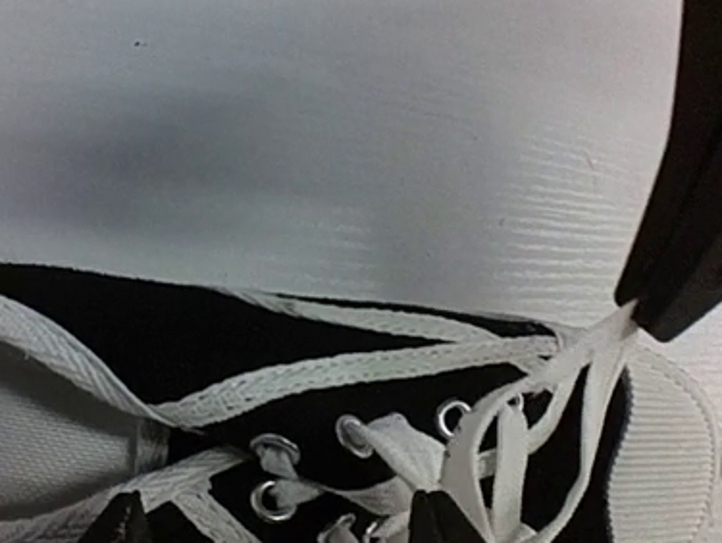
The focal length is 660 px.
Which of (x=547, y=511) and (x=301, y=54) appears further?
(x=301, y=54)

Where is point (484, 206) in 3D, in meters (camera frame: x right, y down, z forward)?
(0.040, -0.020, 0.212)

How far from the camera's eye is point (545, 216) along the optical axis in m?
0.217

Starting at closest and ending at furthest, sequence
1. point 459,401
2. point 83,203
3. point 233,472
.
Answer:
point 233,472, point 459,401, point 83,203

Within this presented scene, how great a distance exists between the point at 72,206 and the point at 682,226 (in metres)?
0.157

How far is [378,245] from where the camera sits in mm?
198

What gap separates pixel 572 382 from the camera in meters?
0.152

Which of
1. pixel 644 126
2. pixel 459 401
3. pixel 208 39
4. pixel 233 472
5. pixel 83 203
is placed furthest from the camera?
pixel 644 126

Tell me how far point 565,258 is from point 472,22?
9.5cm

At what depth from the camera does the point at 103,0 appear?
0.197m

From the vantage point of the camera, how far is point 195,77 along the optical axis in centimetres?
19.8

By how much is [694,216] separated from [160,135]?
0.489 ft

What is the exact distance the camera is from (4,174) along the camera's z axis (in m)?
0.173

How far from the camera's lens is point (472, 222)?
0.209m

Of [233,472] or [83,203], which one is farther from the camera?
[83,203]

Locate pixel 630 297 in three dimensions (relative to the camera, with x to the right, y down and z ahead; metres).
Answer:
(0.053, 0.006, 0.122)

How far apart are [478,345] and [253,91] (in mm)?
112

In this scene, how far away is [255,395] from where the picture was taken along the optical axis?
0.109 m

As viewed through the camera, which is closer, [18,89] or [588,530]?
[588,530]

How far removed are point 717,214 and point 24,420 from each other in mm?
156

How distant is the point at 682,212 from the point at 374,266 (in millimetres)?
101

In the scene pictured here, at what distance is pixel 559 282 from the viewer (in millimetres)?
211

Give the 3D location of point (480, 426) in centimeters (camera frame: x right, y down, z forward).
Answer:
(2.4, 3.1, 12.9)
